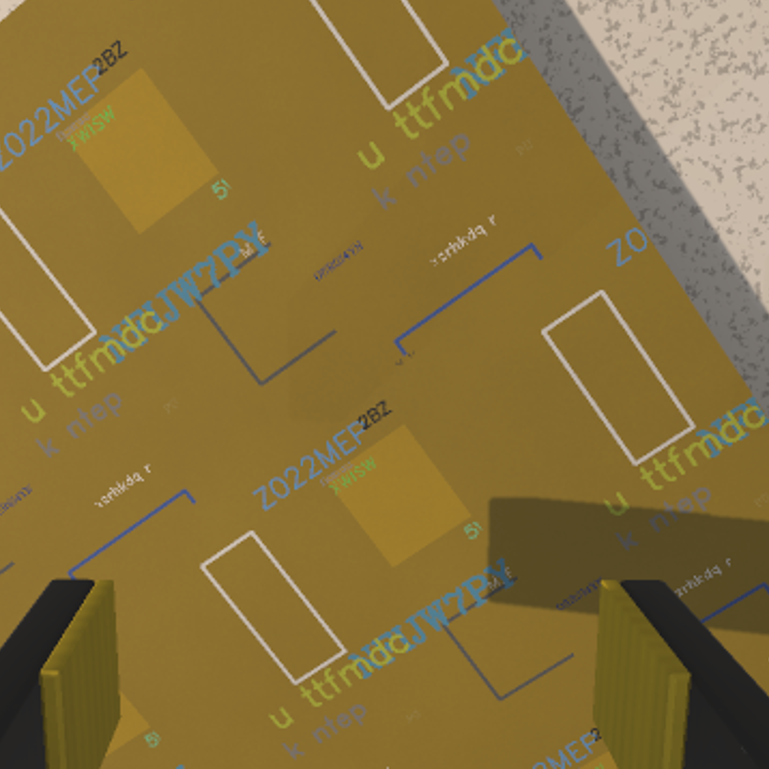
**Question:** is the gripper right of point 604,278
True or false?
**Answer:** false

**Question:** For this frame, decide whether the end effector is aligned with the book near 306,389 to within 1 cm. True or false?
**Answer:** false

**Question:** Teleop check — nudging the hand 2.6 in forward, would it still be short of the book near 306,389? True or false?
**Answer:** false

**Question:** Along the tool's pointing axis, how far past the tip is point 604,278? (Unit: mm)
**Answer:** 49 mm

